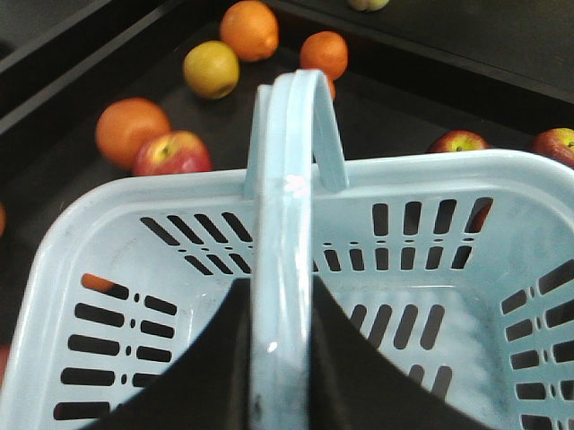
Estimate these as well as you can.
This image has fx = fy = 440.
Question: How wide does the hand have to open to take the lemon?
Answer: Approximately 3.2 inches

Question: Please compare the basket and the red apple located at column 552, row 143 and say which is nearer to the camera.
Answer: The basket

